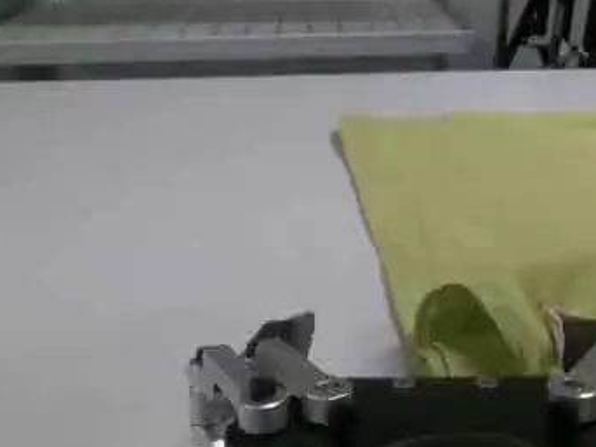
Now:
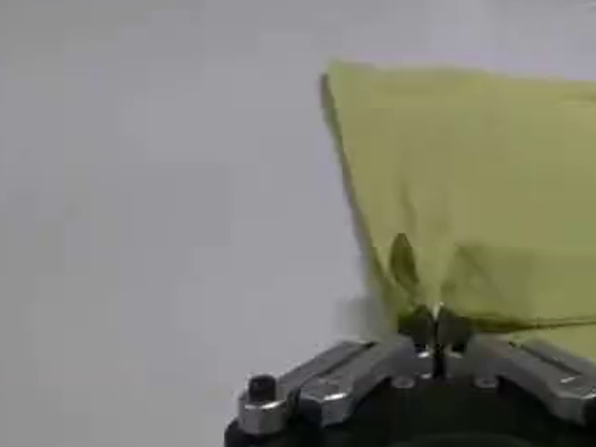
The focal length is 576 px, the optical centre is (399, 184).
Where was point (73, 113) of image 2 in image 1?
[70, 280]
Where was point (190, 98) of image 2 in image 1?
[216, 242]
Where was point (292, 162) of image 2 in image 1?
[353, 325]
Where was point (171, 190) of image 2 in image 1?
[190, 390]
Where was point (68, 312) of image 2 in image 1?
out of view
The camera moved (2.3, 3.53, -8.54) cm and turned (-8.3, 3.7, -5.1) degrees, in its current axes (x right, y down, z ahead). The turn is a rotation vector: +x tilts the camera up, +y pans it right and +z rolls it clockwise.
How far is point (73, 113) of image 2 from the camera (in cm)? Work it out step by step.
In image 1: (70, 280)
Lens distortion: small
Corrected for the turn = (70, 280) rotated by (8.3, -3.7, 5.1) degrees = (19, 166)
Shift in x = 19 - 73 = -54 px
Pixels from centre = 19 - 399 = -380 px
Depth = (focal length × move right - pixels from centre × move ahead) / shift = (576 × 2.3 - (-380) × (-8.54)) / (-54) = (1324.8 - 3245.2) / (-54) = -1920.4 / (-54) = 35.6 cm
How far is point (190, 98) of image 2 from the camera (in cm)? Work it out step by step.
In image 1: (216, 242)
Lens distortion: small
Corrected for the turn = (216, 242) rotated by (8.3, -3.7, 5.1) degrees = (174, 140)
Shift in y = 140 - 98 = 42 px
Pixels from centre = 140 - 184 = -44 px
Depth = (focal length × move down - pixels from centre × move ahead) / shift = (576 × 3.53 - (-44) × (-8.54)) / 42 = (2033.28 - 375.76) / 42 = 1657.52 / 42 = 39.5 cm
